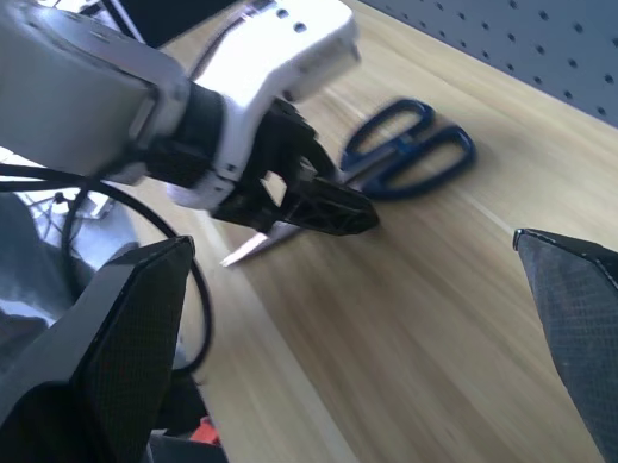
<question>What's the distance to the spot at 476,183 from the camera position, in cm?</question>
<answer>28.4 cm</answer>
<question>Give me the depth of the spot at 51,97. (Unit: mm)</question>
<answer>181 mm</answer>
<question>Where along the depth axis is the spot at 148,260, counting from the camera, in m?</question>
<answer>0.085 m</answer>
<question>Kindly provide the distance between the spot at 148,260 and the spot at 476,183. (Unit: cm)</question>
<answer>24.1 cm</answer>
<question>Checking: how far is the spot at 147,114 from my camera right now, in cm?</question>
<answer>20.4 cm</answer>
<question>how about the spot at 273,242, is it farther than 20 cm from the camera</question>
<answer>yes</answer>
